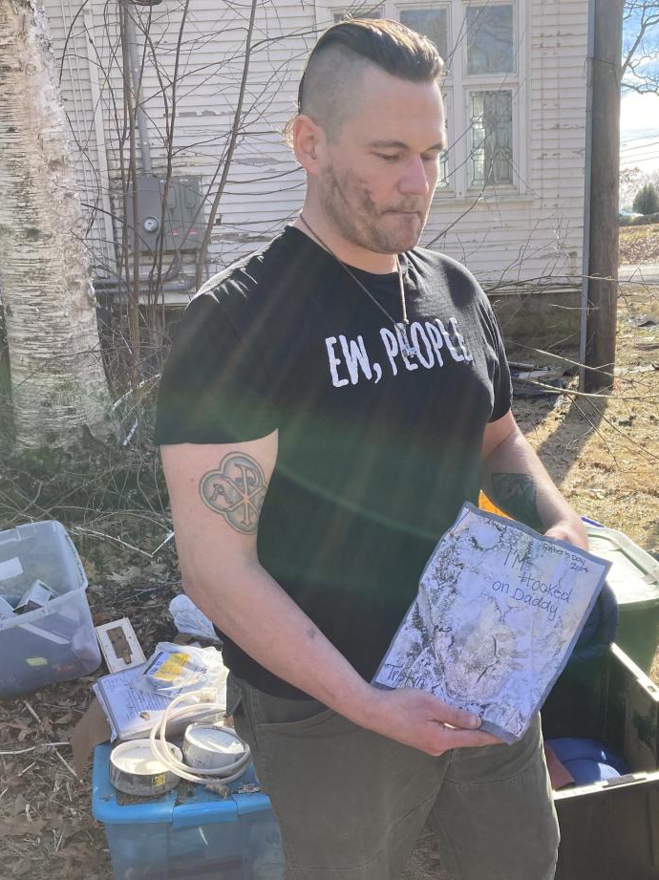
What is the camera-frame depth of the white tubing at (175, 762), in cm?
232.4
